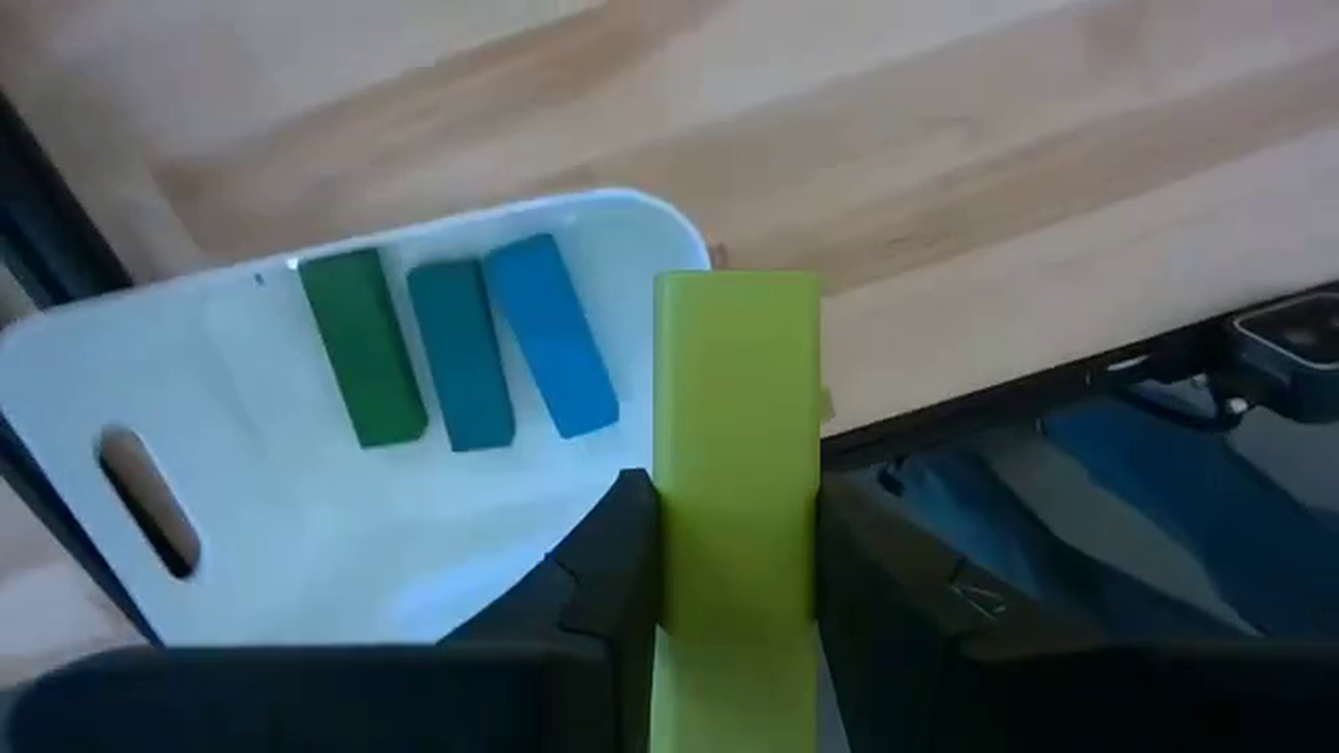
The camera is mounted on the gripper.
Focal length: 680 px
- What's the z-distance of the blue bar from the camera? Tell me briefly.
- The camera is 250 mm from the blue bar.
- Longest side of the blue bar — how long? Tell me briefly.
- 76 mm or so.
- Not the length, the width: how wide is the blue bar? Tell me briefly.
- Around 26 mm, I'd say.
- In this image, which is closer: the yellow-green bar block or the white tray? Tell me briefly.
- The yellow-green bar block is closer to the camera.
